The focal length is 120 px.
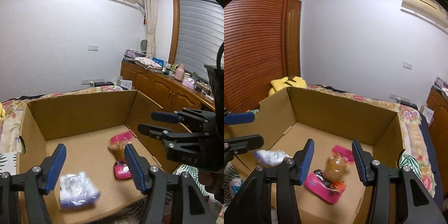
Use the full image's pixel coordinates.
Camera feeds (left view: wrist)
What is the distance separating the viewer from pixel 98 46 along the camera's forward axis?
168.5cm

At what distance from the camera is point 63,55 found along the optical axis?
58.26 inches

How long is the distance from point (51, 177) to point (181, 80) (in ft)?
5.63

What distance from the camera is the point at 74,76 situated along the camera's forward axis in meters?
1.78

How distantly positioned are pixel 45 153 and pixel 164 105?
1514mm

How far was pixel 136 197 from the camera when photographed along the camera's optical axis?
186 mm

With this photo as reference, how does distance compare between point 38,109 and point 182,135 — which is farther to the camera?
point 38,109

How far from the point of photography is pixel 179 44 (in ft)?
4.59

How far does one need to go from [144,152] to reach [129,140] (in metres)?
0.06

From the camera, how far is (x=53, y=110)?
0.787 ft

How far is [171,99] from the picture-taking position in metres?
1.33

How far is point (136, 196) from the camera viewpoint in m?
0.19

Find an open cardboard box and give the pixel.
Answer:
(82, 111)

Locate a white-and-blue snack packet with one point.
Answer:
[78,191]

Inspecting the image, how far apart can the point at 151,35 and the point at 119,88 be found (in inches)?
47.82

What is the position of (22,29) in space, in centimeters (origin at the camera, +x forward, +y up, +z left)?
(90.6, 115.9, 114.4)

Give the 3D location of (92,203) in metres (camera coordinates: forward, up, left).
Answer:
(0.159, -0.164, 0.029)

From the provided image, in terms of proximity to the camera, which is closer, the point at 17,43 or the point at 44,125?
the point at 44,125
